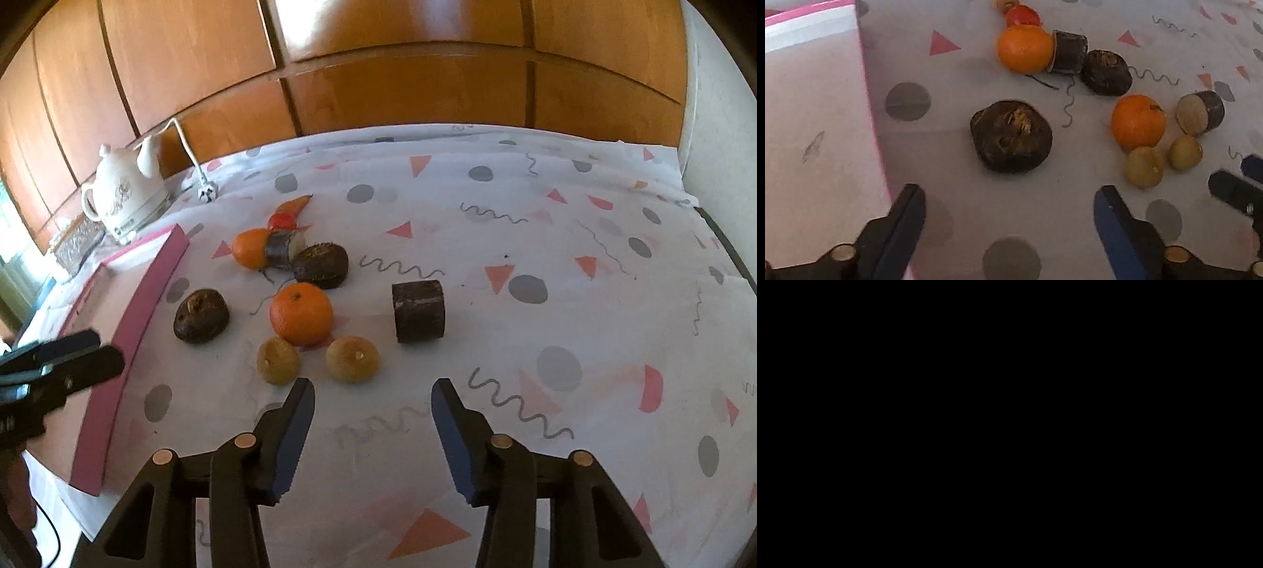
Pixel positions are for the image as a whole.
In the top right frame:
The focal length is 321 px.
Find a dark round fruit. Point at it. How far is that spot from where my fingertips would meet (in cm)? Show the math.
Where the fingertips would meet: at (1007, 187), depth ≈ 13.1 cm
Dark round fruit: at (1011, 136), depth ≈ 17.7 cm
Forward = object depth - fingertip depth = 17.7 - 13.1 = 4.6 cm
Right of the fingertips ≈ 0.2 cm
Down from the fingertips ≈ -1.7 cm
Total distance = √(forward² + right² + down²) = √(4.6² + 0.2² + (-1.7)²) = 4.9 cm
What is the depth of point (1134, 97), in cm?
20.8
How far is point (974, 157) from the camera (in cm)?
18.9
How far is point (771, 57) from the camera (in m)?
0.204
